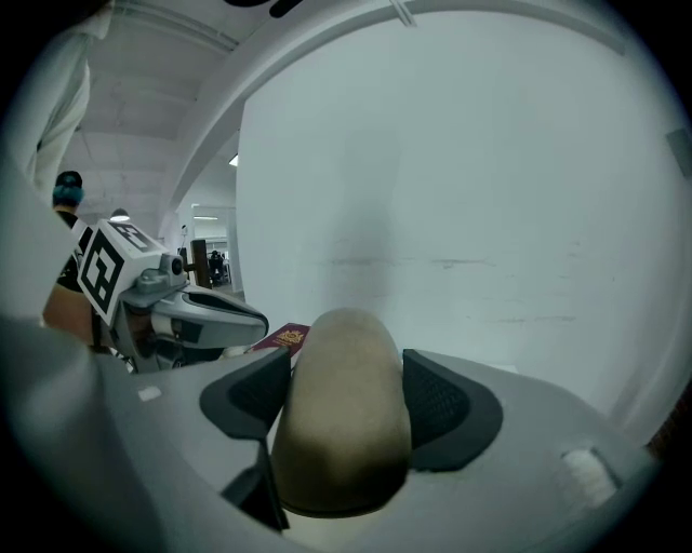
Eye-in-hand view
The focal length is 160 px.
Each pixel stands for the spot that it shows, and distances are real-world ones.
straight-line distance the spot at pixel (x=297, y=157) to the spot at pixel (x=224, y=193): 4454 millimetres.
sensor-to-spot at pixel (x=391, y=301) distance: 453 millimetres.
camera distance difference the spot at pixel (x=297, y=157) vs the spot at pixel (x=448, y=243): 163 millimetres.
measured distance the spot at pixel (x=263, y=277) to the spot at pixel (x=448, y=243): 746 millimetres.
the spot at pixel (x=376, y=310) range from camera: 479 millimetres.
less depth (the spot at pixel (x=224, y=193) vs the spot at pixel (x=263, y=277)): The spot at pixel (x=263, y=277).
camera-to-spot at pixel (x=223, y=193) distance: 3381 millimetres.
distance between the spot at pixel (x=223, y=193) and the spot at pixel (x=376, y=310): 4886 millimetres.
